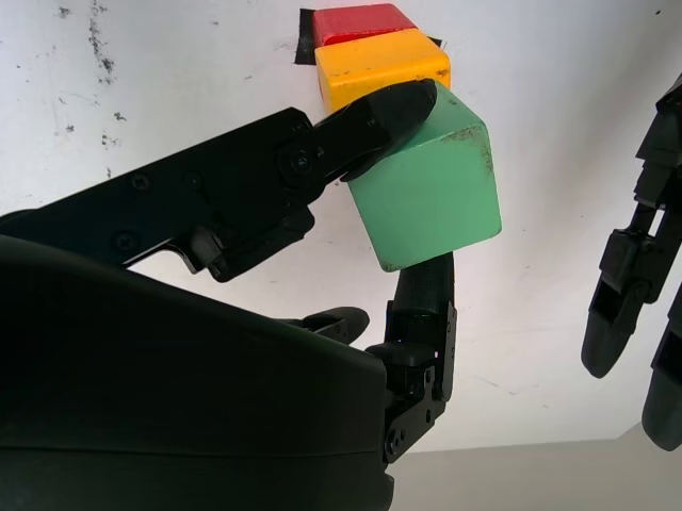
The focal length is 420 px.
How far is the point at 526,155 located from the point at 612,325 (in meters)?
0.14

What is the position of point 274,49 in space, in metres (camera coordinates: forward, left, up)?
(0.238, 0.043, 0.119)

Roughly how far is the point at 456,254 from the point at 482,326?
0.14 meters

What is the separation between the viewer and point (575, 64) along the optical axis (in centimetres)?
27.8

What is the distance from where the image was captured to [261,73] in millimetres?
247

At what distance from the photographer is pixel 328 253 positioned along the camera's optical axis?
0.36 metres

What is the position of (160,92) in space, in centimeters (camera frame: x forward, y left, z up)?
(24.4, 11.1, 9.7)

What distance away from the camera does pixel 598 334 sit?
263 mm

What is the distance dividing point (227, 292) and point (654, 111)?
1.226 feet

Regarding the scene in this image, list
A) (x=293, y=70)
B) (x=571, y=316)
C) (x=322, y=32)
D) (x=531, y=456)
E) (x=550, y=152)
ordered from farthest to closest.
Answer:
(x=531, y=456) > (x=571, y=316) > (x=550, y=152) > (x=293, y=70) > (x=322, y=32)

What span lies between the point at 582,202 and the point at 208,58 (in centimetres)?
32.5

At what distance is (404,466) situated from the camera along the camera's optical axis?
0.72 m

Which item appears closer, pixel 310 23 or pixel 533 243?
pixel 310 23

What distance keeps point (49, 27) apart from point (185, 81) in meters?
0.07

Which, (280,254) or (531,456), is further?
(531,456)

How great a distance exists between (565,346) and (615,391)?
239 mm

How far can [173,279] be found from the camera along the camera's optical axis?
34.5 cm

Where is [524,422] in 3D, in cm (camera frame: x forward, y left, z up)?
(72.8, -30.6, -28.9)

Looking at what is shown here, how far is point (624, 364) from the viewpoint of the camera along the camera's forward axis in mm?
632

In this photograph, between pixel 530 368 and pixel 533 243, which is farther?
pixel 530 368

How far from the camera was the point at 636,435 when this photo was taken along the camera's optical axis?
35.69 inches

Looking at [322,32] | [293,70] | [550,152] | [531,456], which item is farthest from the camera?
[531,456]

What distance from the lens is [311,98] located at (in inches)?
10.31
